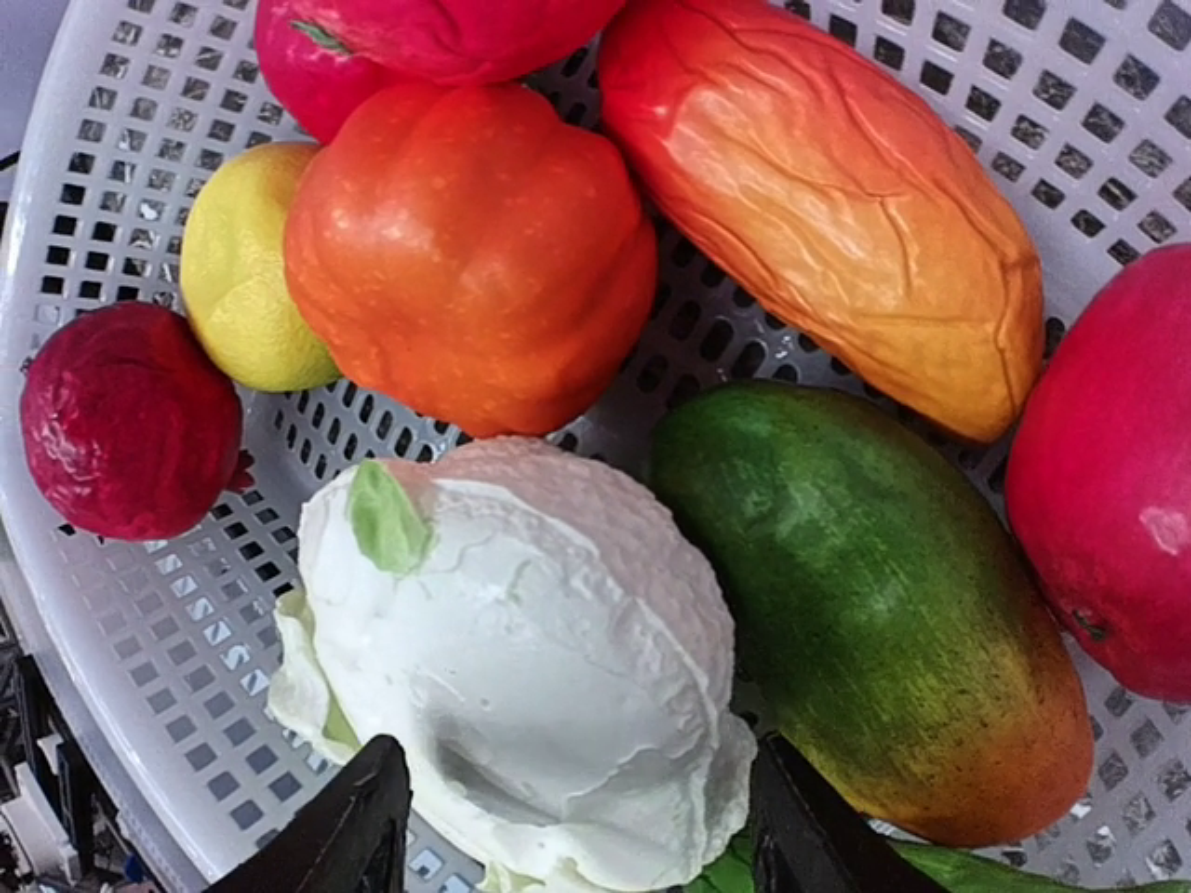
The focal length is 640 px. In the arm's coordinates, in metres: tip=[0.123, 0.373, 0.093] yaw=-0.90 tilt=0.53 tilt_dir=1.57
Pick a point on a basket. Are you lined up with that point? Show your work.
Basket: at (151, 637)
Where the gripper would land: (580, 771)
Offset right in the image ≈ -0.144 m
Offset up in the image ≈ -0.012 m, after correcting for the viewing angle (in raw pixels, the point is above the landing spot)
Image right, in the arm's axes = (cos(yaw), sin(yaw)) = (cos(-0.90), sin(-0.90)) = (0.622, -0.783)
Image up, in the arm's axes = (-sin(yaw), cos(yaw)) = (0.783, 0.622)
Move = offset right × image right + offset up × image up = -0.144 × (0.622, -0.783) + (-0.012) × (0.783, 0.622) = (-0.099, 0.105) m
New position = tip + move = (0.123, 0.373) + (-0.099, 0.105) = (0.024, 0.478) m
Length of the move = √((-0.099)² + 0.105²) = 0.144 m
Lined up (within 0.02 m)? 0.144 ≥ 0.02, so no
